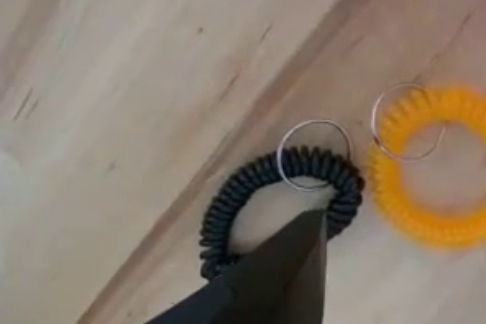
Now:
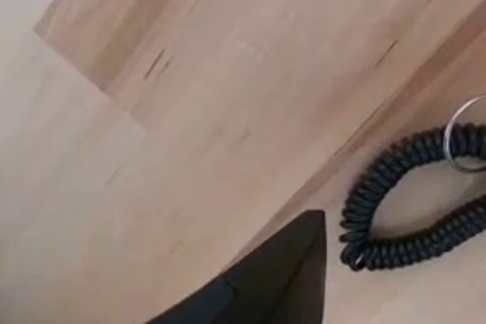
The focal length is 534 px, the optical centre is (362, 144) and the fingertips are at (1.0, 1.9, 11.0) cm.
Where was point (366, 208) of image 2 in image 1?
[220, 228]
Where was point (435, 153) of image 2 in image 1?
[274, 175]
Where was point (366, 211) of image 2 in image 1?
[221, 230]
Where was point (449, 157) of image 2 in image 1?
[284, 177]
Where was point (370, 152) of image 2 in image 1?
[222, 176]
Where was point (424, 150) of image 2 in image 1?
[264, 172]
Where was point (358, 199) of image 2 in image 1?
[212, 220]
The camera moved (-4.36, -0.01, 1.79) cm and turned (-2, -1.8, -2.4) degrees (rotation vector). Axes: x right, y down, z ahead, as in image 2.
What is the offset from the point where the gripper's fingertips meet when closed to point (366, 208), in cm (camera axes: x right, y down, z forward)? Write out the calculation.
In image 1: (220, 228)
Lens distortion: small
Without the rotation = (220, 228) rotated by (2, 1.8, 2.4) degrees = (235, 203)
Shift in x = 235 - 366 = -131 px
Pixels from centre = 235 - 362 = -127 px
Depth = (focal length * move right - pixels from centre * move ahead) / shift = (534 * (-4.36) - (-127) * 1.79) / (-131) = (-2328.24 - (-227.33)) / (-131) = -2100.91 / (-131) = 16.0 cm
Right of the camera = (x - centre x) * depth / focal length = (366 - 362) * 16.0 / 534 = 0.1 cm
Down from the camera = (y - centre y) * depth / focal length = (208 - 144) * 16.0 / 534 = 1.9 cm
Offset = (right, down, depth) - fingertips = (0.1, 1.9, 16.0) - (1.0, 1.9, 11.0) = (-0.9, 0.0, 5.0) cm
Between the fingers? no
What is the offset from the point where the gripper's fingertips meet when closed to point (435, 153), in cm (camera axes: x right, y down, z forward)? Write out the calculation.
In image 1: (274, 175)
Lens distortion: small
Without the rotation = (274, 175) rotated by (2, 1.8, 2.4) degrees = (290, 153)
Shift in x = 290 - 435 = -145 px
Pixels from centre = 290 - 362 = -72 px
Depth = (focal length * move right - pixels from centre * move ahead) / shift = (534 * (-4.36) - (-72) * 1.79) / (-145) = (-2328.24 - (-128.88)) / (-145) = -2199.36 / (-145) = 15.2 cm
Right of the camera = (x - centre x) * depth / focal length = (435 - 362) * 15.2 / 534 = 2.1 cm
Down from the camera = (y - centre y) * depth / focal length = (153 - 144) * 15.2 / 534 = 0.3 cm
Offset = (right, down, depth) - fingertips = (2.1, 0.3, 15.2) - (1.0, 1.9, 11.0) = (1.1, -1.6, 4.2) cm
Between the fingers? no
